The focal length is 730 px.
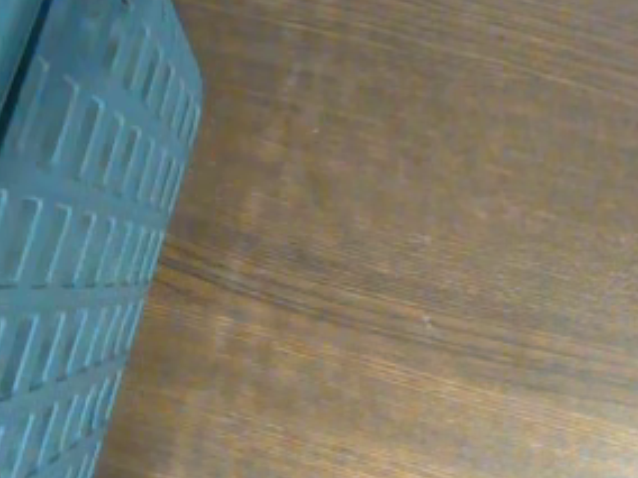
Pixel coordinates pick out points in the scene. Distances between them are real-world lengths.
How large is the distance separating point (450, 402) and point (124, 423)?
7.21 inches

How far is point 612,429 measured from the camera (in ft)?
1.290

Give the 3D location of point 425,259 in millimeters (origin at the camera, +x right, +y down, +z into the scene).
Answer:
(61, 11, 412)

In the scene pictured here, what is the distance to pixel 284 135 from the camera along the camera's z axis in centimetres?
42.6

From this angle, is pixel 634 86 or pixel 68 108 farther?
pixel 634 86

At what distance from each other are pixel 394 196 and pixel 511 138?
0.248ft

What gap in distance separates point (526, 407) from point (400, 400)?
6.9cm

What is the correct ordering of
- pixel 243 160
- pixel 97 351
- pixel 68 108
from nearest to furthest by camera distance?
pixel 68 108 → pixel 97 351 → pixel 243 160

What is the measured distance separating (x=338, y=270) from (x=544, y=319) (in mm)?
119

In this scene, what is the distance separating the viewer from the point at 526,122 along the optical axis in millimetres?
413

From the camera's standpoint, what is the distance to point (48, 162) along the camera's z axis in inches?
8.64

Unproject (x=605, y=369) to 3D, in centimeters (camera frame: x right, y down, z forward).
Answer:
(15.9, 7.2, 39.6)

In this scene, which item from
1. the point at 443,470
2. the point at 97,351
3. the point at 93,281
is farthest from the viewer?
the point at 443,470

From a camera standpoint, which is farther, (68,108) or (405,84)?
(405,84)

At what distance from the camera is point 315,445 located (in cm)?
40.9

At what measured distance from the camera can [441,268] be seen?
1.348 ft

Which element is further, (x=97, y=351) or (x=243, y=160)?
(x=243, y=160)

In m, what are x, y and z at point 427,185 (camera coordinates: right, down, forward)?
(0.063, -0.031, 0.416)

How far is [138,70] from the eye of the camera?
28.6cm

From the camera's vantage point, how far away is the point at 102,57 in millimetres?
245

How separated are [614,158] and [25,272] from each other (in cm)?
32.0

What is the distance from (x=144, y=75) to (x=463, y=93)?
19.7 centimetres

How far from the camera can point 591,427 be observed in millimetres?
395
